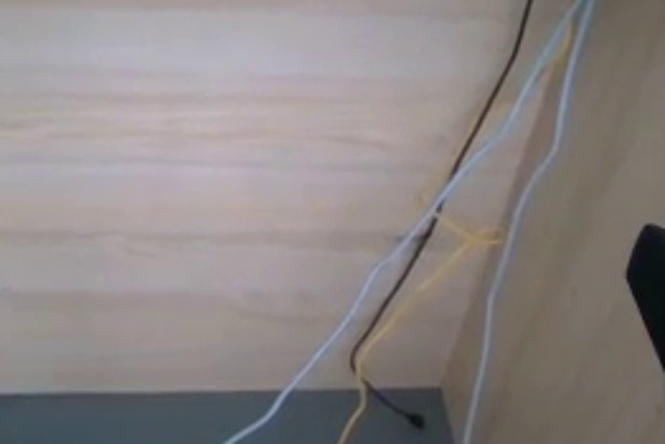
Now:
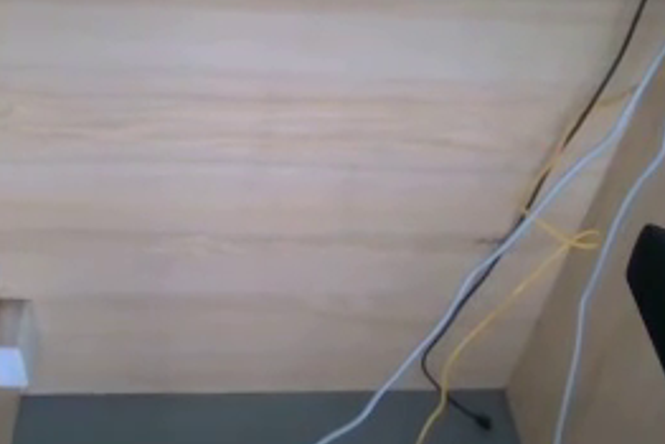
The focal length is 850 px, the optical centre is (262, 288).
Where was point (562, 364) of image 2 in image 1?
[482, 361]
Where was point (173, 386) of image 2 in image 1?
[103, 386]
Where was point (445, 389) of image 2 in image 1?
[368, 387]
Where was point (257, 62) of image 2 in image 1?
[150, 60]
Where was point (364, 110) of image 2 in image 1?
[263, 107]
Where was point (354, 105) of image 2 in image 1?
[252, 102]
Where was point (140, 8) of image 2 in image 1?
[28, 8]
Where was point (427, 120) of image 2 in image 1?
[328, 117]
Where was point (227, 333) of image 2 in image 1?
[150, 332]
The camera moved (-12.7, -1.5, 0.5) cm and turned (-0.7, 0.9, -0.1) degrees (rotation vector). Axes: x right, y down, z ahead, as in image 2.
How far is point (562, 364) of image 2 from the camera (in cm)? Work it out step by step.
Same point in image 1: (482, 361)
Lens distortion: small
Without the rotation = (482, 361) rotated by (0.7, -0.9, 0.1) degrees = (467, 351)
Disparity in x = 467 - 562 = -95 px
Pixels from centre = 467 - 262 = 205 px
Depth = (focal length * move right - pixels from centre * move ahead) / disparity = (850 * (-12.7) - 205 * 0.5) / (-95) = (-10795 - 102.5) / (-95) = -10897.5 / (-95) = 114.7 cm
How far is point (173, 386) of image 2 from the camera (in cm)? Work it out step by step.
Same point in image 1: (103, 386)
Lens distortion: small
Without the rotation = (103, 386) rotated by (0.7, -0.9, 0.1) degrees = (89, 375)
Disparity in x = 89 - 173 = -84 px
Pixels from centre = 89 - 262 = -173 px
Depth = (focal length * move right - pixels from centre * move ahead) / disparity = (850 * (-12.7) - (-173) * 0.5) / (-84) = (-10795 - (-86.5)) / (-84) = -10708.5 / (-84) = 127.5 cm
